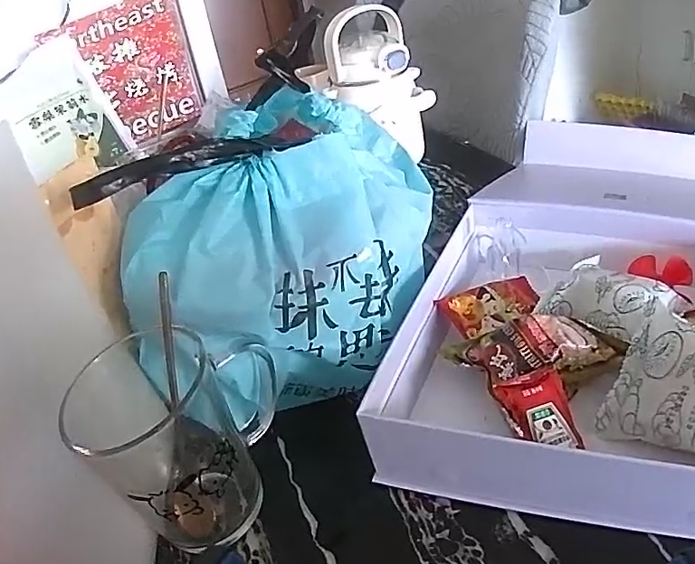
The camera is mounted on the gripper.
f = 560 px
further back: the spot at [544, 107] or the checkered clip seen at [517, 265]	No checkered clip in this image
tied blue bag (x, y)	[278, 243]
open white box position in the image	[567, 483]
